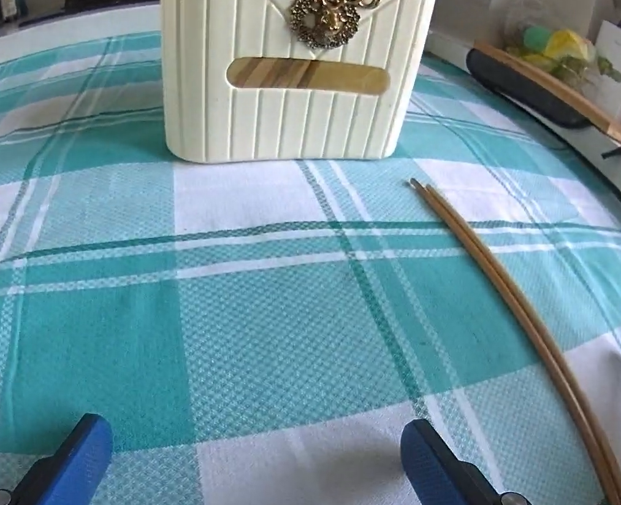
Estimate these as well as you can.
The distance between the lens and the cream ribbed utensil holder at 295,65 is 19 centimetres.
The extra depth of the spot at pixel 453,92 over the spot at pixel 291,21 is 31 centimetres.
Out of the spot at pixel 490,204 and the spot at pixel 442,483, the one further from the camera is the spot at pixel 490,204.
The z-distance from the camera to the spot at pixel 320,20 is 17 centimetres.
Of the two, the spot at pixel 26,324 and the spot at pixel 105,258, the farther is the spot at pixel 105,258.
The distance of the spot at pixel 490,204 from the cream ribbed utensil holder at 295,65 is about 16 centimetres.
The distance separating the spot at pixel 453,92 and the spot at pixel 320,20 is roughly 39 centimetres.
